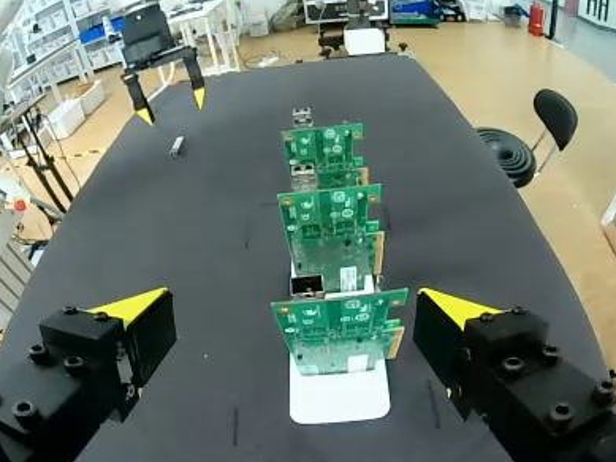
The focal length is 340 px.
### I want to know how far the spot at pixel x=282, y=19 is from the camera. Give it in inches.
about 121 in

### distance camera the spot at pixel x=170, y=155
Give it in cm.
about 53 cm

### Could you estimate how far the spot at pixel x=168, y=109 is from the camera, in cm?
about 65 cm

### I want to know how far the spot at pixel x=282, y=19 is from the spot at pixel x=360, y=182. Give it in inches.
about 141 in

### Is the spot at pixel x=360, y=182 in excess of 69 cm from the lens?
no

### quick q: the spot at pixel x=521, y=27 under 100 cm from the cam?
no

